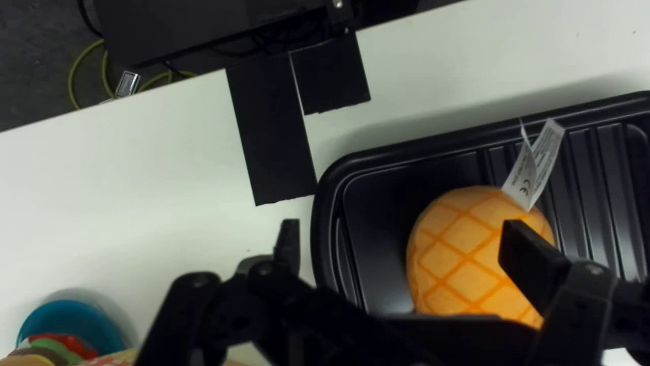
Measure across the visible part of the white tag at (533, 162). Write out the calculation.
Physical size: about 1.8 cm
Edge pixels: (517, 158), (551, 168)
Size in pixels = sqrt((551 - 517)^2 + (168 - 158)^2) = 35 px
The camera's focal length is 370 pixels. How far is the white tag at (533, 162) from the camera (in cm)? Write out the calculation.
Depth = focal length * physical size / size in pixels = 370 * 1.8 / 35 = 19.0 cm
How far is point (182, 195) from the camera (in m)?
0.29
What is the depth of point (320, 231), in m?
0.25
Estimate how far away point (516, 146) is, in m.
0.26
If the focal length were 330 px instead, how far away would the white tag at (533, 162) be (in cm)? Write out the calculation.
Depth = focal length * physical size / size in pixels = 330 * 1.8 / 35 = 17.0 cm
